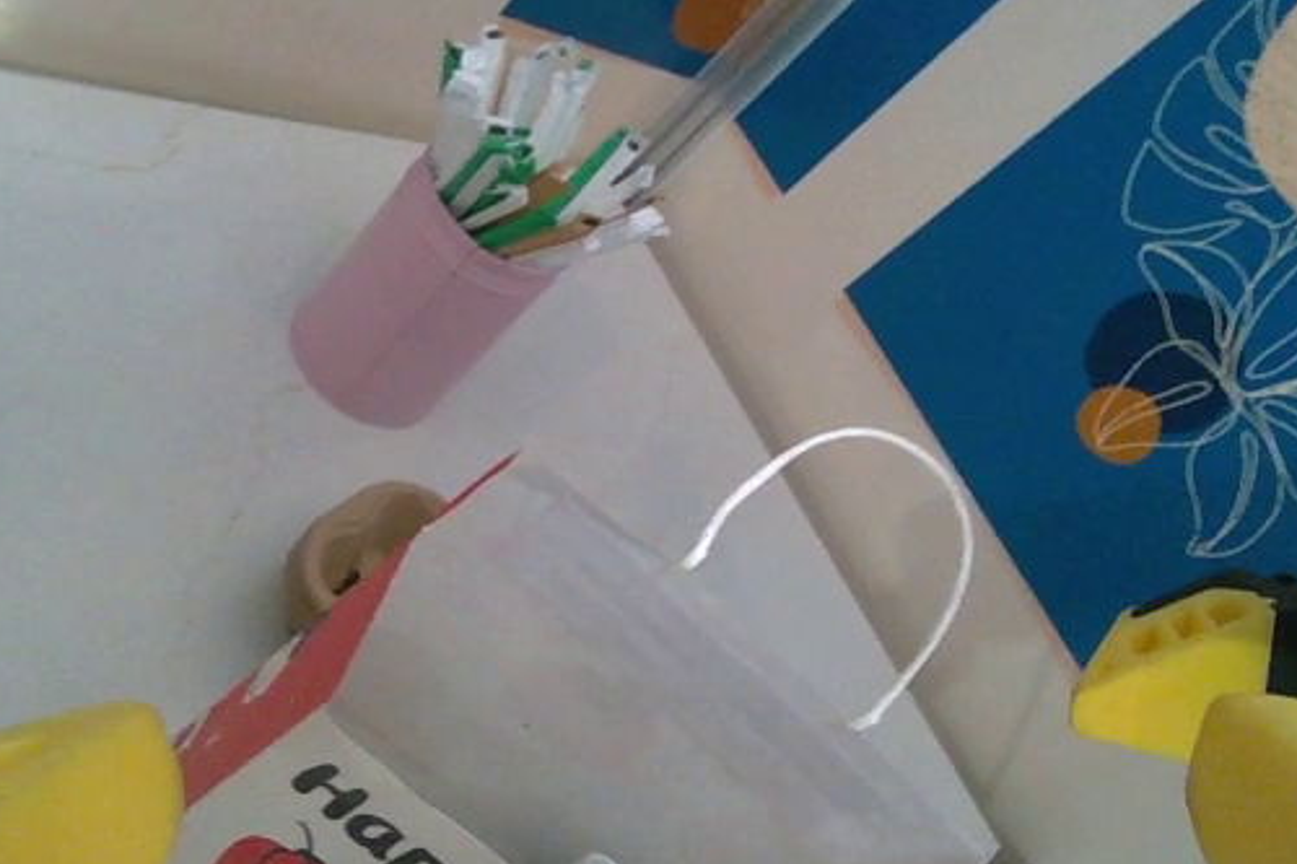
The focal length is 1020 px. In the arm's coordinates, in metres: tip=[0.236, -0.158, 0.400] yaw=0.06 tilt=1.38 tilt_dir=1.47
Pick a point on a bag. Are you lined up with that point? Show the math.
Bag: pixel (691, 707)
Going straight down, the gripper lands: below the picture
Error right in the picture ≈ 0.143 m
Error up in the picture ≈ 0.139 m
Picture right, in the arm's axes = (cos(yaw), sin(yaw)) = (cos(0.06), sin(0.06)) = (0.998, 0.060)
Picture up, in the arm's axes = (-sin(yaw), cos(yaw)) = (-0.060, 0.998)
Move = error right × picture right + error up × picture up = 0.143 × (0.998, 0.060) + 0.139 × (-0.060, 0.998) = (0.134, 0.147) m
Target = tip + move = (0.236, -0.158) + (0.134, 0.147) = (0.370, -0.011) m
Length of the move = √(0.134² + 0.147²) = 0.199 m
Lined up (within 0.02 m)? 0.199 ≥ 0.02, so no
